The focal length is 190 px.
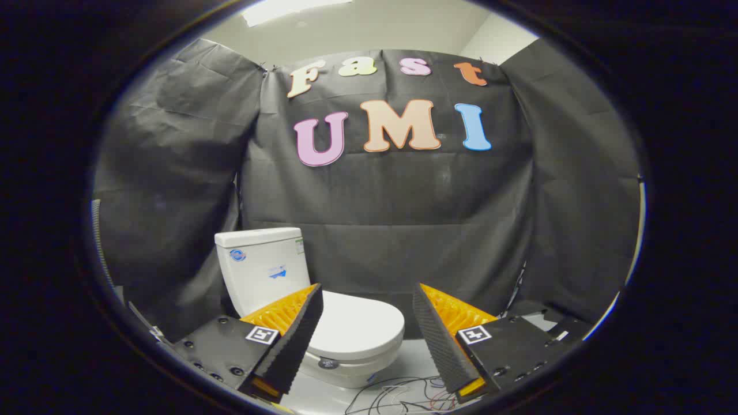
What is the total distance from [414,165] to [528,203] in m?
0.629

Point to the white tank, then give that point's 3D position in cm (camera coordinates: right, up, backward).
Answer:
[262, 265], at (-35.5, -18.4, -50.8)

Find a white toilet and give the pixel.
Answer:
(346, 369)

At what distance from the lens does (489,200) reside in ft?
2.437

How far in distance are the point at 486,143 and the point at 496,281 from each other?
782 mm

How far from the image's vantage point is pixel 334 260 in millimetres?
828

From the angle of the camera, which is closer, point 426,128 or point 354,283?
point 426,128

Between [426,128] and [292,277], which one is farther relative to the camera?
[426,128]

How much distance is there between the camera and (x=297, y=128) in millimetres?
810

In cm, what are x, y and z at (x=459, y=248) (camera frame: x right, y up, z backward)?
(38.3, -17.0, -77.4)

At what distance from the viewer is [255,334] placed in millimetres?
58

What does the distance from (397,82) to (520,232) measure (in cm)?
105.0

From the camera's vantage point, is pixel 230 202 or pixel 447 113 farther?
pixel 230 202

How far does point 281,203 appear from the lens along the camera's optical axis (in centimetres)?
84.3

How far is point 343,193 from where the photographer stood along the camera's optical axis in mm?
809

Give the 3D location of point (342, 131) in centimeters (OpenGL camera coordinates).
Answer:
(-14.2, 43.6, -77.2)

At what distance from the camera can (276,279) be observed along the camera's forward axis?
1.801 feet

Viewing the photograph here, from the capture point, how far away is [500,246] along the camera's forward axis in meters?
0.746

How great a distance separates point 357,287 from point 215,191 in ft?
2.826
